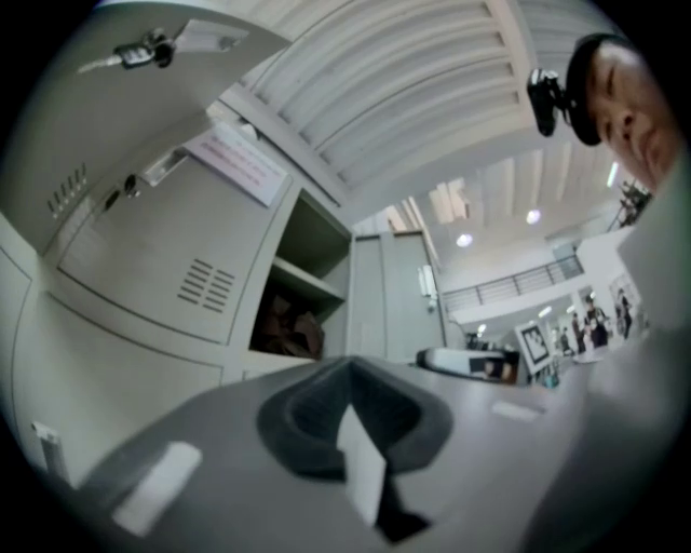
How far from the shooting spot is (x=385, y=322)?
1.347 ft

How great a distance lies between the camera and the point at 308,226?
545 mm

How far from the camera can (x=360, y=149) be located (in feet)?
3.837

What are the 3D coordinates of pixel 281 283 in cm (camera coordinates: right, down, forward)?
(-18.7, 1.5, 44.6)

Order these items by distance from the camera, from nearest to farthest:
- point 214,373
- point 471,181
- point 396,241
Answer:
point 214,373 < point 396,241 < point 471,181

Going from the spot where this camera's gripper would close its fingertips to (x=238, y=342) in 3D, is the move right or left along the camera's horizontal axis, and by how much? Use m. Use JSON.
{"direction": "left", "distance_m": 0.166}

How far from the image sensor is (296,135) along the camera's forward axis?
1.028 metres

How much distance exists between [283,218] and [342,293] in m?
0.297

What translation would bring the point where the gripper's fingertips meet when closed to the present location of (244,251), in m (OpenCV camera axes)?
(-0.181, -0.099, 0.138)

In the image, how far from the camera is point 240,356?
0.198 meters

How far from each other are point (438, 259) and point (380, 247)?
6.620 metres

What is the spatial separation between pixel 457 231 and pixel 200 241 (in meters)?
6.227

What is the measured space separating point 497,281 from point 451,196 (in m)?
3.725

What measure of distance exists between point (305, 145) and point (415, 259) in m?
1.322

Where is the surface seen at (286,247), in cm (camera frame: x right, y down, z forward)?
(-25.7, -13.0, 66.4)

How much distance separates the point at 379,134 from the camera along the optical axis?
3.421ft

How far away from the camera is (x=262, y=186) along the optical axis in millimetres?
303

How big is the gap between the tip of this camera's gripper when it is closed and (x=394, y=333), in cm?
31.4

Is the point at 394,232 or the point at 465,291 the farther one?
the point at 465,291

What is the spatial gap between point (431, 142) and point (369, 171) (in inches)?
23.64

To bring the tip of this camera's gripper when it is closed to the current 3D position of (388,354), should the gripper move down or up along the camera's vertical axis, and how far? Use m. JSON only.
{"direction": "down", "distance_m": 0.130}

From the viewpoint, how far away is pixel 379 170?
132.0 cm

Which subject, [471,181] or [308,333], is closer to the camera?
[308,333]

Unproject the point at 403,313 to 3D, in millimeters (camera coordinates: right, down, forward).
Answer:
(151, 95, 417)

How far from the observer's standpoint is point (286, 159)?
1064 millimetres

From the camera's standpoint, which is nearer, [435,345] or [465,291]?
[435,345]

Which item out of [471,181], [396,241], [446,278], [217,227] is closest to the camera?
[217,227]
